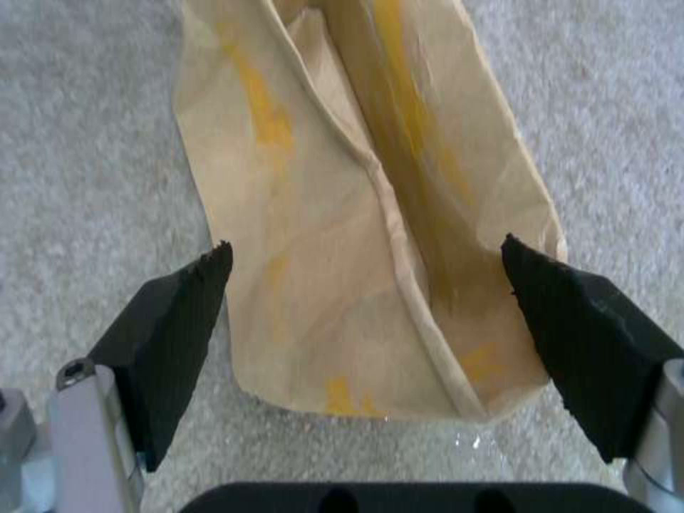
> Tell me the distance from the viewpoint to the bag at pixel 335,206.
0.136 metres
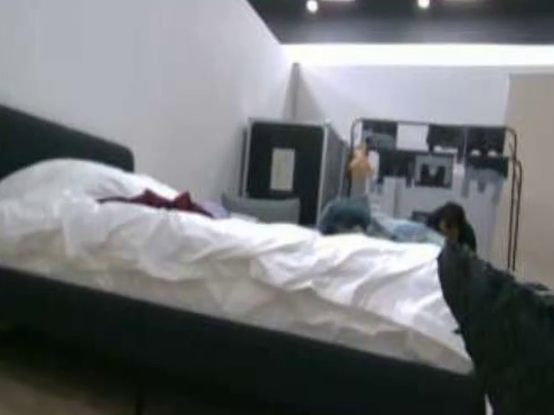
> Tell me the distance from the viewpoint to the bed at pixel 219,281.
1.648 metres
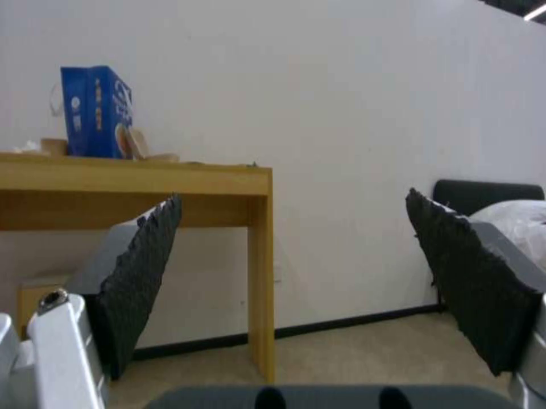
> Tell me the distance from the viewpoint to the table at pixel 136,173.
1.229 metres
